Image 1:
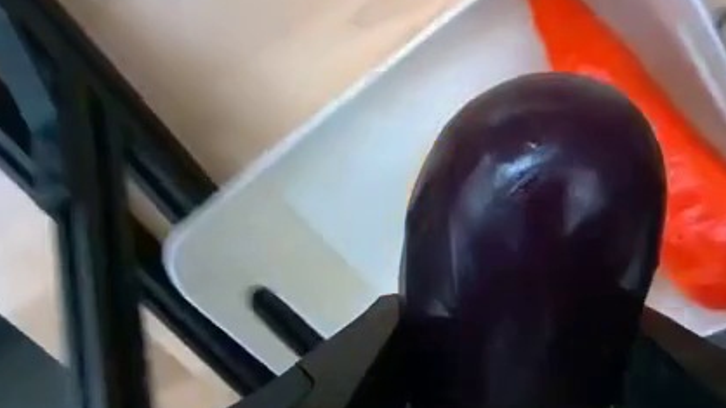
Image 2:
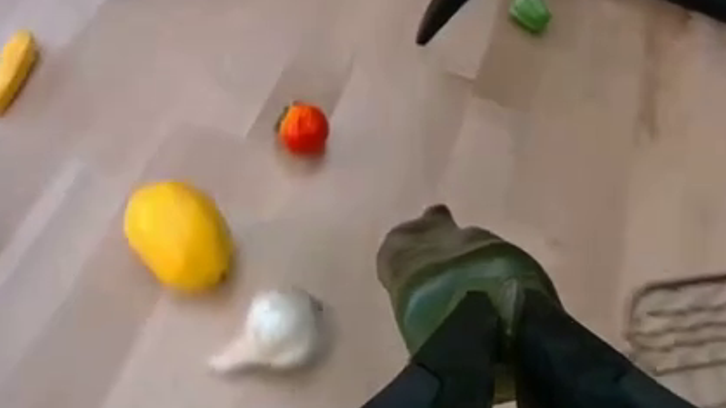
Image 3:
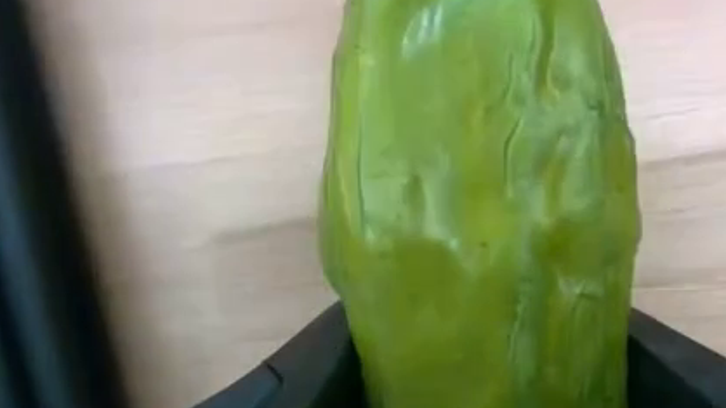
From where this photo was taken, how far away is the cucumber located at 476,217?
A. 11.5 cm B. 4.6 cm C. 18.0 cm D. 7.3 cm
D. 7.3 cm
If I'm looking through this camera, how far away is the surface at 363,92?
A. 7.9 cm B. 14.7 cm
A. 7.9 cm
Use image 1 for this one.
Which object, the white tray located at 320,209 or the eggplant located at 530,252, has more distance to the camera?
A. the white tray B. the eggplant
A. the white tray
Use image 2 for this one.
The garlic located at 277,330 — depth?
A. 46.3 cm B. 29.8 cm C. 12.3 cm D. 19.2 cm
B. 29.8 cm
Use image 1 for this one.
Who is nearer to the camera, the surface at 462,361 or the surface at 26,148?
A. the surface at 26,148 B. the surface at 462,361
B. the surface at 462,361
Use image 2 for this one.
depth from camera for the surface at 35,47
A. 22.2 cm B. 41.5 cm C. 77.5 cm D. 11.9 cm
B. 41.5 cm
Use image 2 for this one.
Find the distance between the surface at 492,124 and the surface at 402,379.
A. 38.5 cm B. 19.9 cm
A. 38.5 cm
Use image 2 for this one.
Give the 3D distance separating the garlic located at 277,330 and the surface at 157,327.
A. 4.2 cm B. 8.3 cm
B. 8.3 cm
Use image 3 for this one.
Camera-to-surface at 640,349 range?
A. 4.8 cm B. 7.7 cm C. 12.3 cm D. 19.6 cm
B. 7.7 cm
